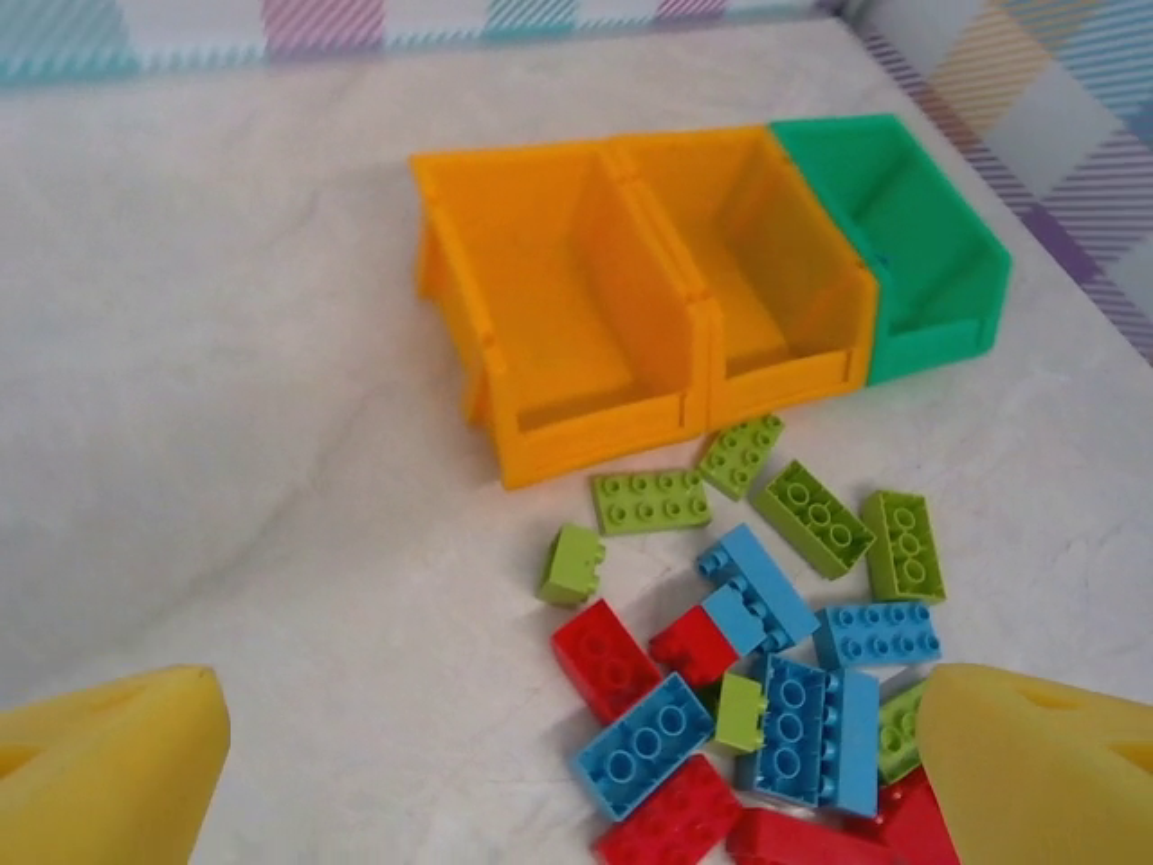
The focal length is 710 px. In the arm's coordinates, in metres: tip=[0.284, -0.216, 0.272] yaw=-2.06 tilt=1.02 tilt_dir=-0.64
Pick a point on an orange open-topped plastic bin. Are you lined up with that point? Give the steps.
Orange open-topped plastic bin: at (793, 370)
Where the gripper would land, going straight down: (427, 817)
Gap right in the picture ≈ 0.186 m
Gap up in the picture ≈ 0.230 m
Picture right, in the arm's axes = (cos(yaw), sin(yaw)) = (cos(-2.06), sin(-2.06)) = (-0.470, -0.883)
Picture up, in the arm's axes = (-sin(yaw), cos(yaw)) = (0.883, -0.470)
Move = gap right × picture right + gap up × picture up = 0.186 × (-0.470, -0.883) + 0.230 × (0.883, -0.470) = (0.116, -0.272) m
Target = tip + move = (0.284, -0.216) + (0.116, -0.272) = (0.400, -0.488) m
Length of the move = √(0.116² + (-0.272)²) = 0.296 m
Lined up (within 0.02 m)? 0.296 ≥ 0.02, so no
